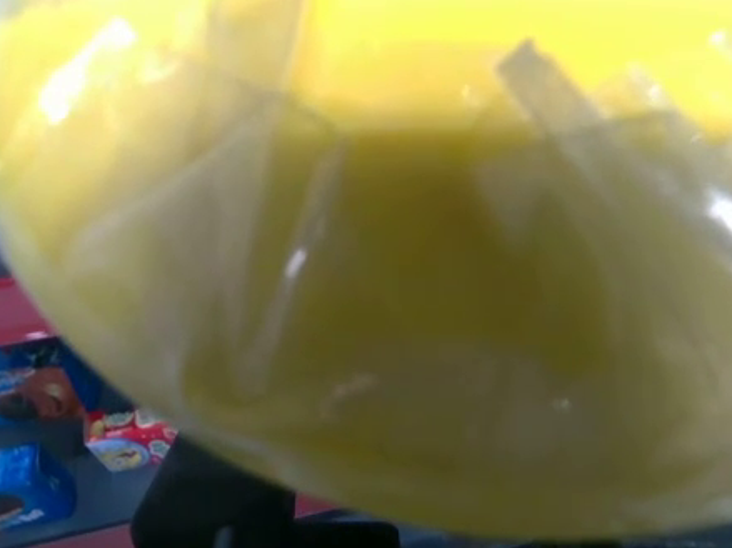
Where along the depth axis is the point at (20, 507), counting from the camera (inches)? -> Approximately 21.5 in.
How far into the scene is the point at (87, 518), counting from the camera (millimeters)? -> That's 595 mm.
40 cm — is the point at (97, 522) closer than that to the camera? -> nope
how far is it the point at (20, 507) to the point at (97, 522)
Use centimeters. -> Best guess: 8.3 cm.
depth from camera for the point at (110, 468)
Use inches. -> I'd say 24.2 in.
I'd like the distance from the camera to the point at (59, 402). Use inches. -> The depth is 25.1 in.
